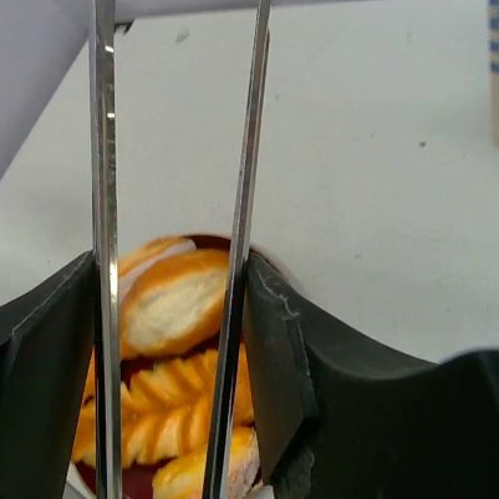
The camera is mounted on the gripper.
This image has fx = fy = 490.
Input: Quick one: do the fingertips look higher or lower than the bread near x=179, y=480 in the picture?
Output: higher
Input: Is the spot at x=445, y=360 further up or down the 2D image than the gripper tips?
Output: down
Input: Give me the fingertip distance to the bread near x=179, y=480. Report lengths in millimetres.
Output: approx. 341mm
